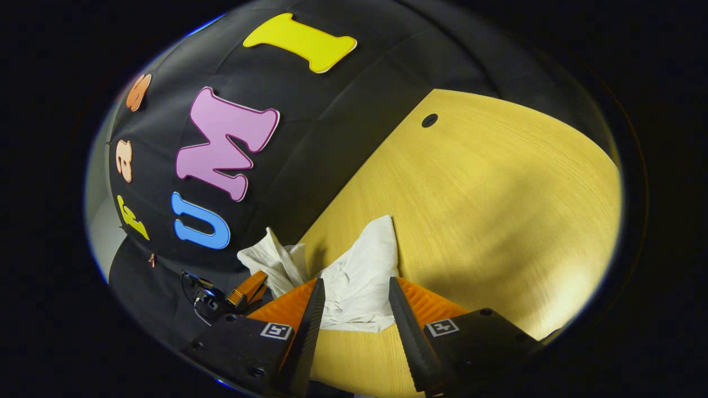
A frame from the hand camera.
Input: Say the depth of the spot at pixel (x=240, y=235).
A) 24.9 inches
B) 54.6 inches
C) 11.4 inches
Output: A) 24.9 inches
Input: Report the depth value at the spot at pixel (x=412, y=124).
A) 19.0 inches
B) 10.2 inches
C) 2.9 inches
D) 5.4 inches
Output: A) 19.0 inches
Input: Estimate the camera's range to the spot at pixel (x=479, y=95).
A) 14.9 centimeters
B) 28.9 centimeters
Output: B) 28.9 centimeters
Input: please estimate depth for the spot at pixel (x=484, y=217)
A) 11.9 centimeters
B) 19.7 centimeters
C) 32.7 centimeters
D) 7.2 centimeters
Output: B) 19.7 centimeters
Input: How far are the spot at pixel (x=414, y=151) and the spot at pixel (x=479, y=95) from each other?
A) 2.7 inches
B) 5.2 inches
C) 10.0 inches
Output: C) 10.0 inches
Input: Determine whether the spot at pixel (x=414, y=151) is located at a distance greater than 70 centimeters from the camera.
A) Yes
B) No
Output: B) No
